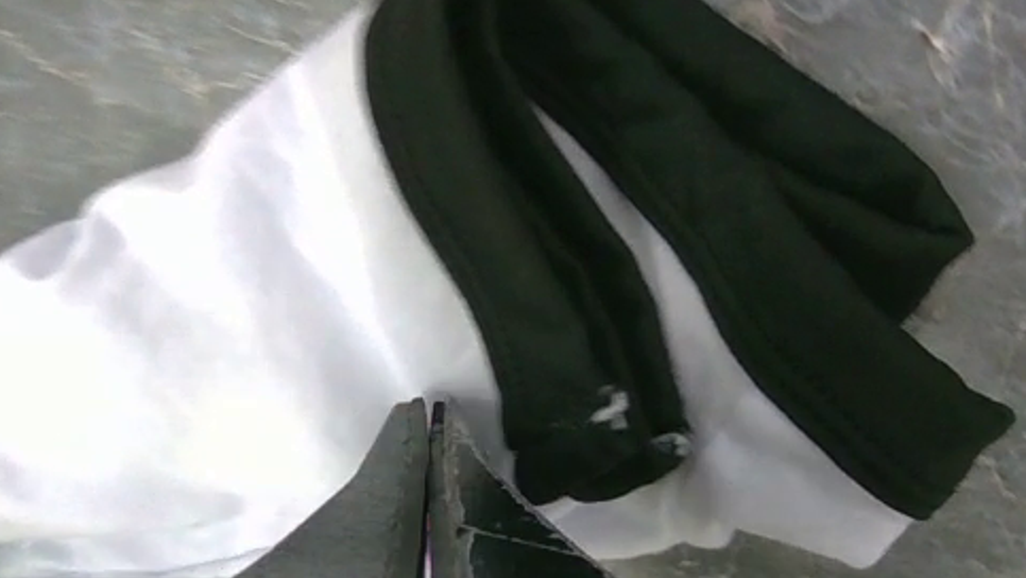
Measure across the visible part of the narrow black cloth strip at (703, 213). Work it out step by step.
Real size ≈ 7.0 cm
Endpoints: (470, 308), (893, 137)
Size in the image = √((893 - 470)² + (308 - 137)²) = 456 px
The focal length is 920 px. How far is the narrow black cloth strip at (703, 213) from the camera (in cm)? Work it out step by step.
Distance from the camera = focal length × real size / size in the image = 920 × 7.0 / 456 = 14.1 cm
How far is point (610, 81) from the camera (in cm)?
14.6
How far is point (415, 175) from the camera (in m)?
0.144
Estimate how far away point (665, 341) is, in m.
0.145
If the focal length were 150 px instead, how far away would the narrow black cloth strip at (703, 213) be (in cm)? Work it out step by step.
Distance from the camera = focal length × real size / size in the image = 150 × 7.0 / 456 = 2.3 cm
